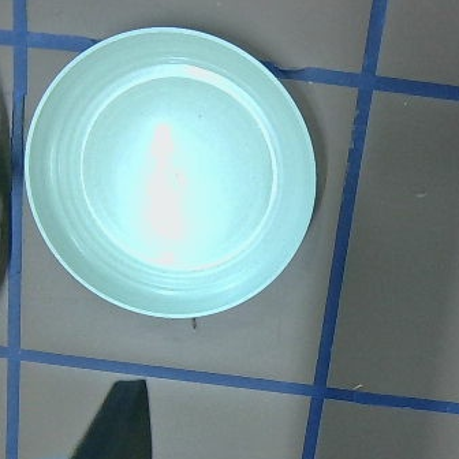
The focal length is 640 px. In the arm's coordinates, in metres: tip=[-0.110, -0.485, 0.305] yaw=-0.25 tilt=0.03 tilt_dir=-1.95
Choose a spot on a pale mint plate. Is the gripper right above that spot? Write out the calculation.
Pale mint plate: at (171, 167)
Going straight down, the gripper lands at: (320, 192)
Offset right in the image ≈ -0.104 m
Offset up in the image ≈ 0.020 m
Image right, in the arm's axes = (cos(yaw), sin(yaw)) = (cos(-0.25), sin(-0.25)) = (0.969, -0.247)
Image up, in the arm's axes = (-sin(yaw), cos(yaw)) = (0.247, 0.969)
Move = offset right × image right + offset up × image up = -0.104 × (0.969, -0.247) + 0.020 × (0.247, 0.969) = (-0.096, 0.045) m
Target = tip + move = (-0.110, -0.485) + (-0.096, 0.045) = (-0.206, -0.440) m
Length of the move = √((-0.096)² + 0.045²) = 0.106 m
Lined up (within 0.02 m)? 0.106 ≥ 0.02, so no
